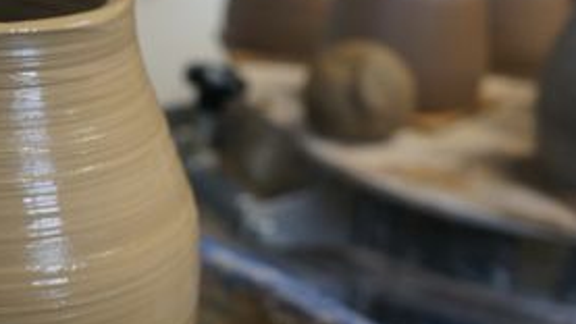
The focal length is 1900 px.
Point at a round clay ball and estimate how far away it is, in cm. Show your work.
Pixel: (358, 92)
Edge pixels: (306, 98), (414, 86)
Size in the image = √((414 - 306)² + (98 - 86)²) = 109 px
True size ≈ 6.1 cm
Distance = focal length · true size / size in the image = 1900 · 6.1 / 109 = 106.3 cm
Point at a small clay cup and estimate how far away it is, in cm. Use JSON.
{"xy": [421, 28], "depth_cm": 110.8}
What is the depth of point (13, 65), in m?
0.649
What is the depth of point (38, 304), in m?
0.652
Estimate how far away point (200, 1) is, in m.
1.401
